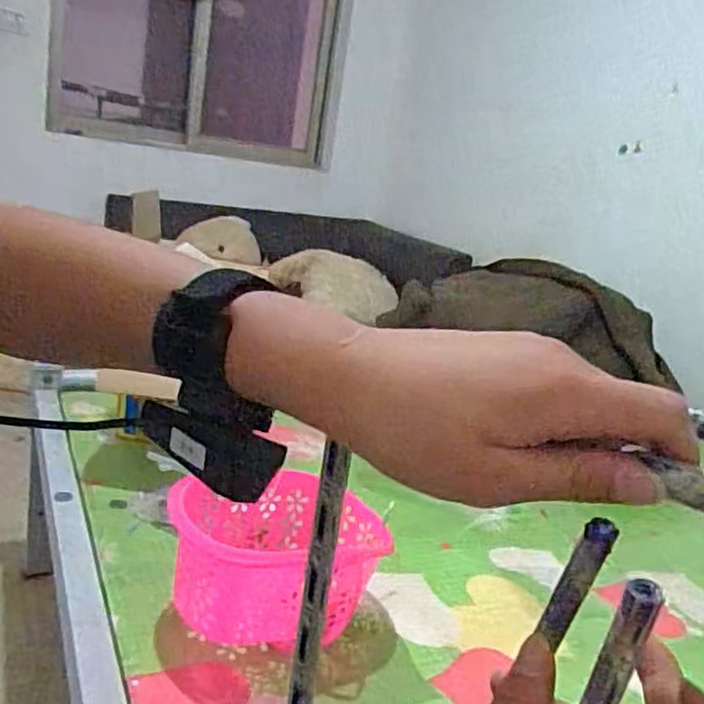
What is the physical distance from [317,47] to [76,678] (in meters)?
2.231

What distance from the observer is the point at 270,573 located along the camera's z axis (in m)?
0.685

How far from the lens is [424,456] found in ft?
0.881

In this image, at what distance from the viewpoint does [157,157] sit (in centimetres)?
239.0

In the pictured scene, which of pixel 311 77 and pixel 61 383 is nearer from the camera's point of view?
pixel 61 383

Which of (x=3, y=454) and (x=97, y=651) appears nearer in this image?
(x=97, y=651)

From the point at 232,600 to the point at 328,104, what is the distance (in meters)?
2.132

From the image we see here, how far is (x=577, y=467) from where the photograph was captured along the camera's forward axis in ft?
0.851

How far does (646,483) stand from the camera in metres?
0.255

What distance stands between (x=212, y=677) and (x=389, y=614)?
0.808 feet

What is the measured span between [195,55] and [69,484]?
1680 millimetres

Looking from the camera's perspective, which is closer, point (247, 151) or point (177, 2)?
point (177, 2)

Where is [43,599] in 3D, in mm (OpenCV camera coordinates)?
(-606, 486, 1350)

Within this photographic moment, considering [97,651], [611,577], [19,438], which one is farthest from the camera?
[19,438]

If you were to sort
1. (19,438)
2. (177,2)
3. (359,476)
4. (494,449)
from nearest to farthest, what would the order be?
(494,449)
(359,476)
(19,438)
(177,2)

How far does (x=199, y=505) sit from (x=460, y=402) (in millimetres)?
677

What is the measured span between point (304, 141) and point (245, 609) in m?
2.142

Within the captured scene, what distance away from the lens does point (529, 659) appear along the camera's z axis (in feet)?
0.900

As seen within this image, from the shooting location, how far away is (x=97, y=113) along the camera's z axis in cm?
223.0

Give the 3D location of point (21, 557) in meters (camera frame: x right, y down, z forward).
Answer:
(-0.693, 0.431, 1.445)

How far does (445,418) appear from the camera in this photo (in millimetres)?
261

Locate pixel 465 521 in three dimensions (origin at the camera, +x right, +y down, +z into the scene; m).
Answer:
(0.186, 0.278, 1.132)

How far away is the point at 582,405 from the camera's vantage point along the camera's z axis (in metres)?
0.248
